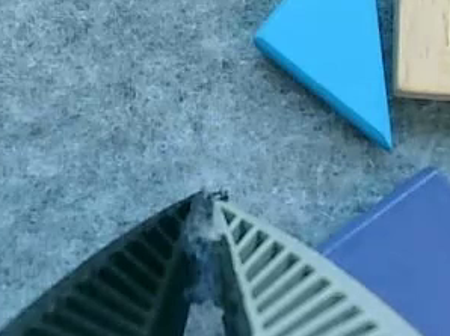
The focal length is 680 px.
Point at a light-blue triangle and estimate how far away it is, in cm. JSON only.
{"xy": [320, 35], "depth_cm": 12.7}
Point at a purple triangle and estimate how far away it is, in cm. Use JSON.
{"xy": [420, 250], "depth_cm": 12.0}
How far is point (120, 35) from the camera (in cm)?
13.9
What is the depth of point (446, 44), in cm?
12.6
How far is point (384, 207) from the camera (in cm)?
12.3
